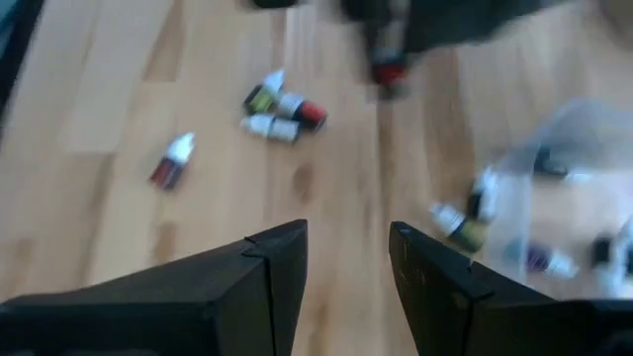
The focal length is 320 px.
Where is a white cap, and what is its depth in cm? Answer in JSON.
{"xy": [183, 144], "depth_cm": 25.3}
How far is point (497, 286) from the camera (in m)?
0.063
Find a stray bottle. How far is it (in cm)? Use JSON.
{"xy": [168, 172], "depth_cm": 24.4}
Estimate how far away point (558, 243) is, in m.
0.266
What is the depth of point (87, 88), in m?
0.275
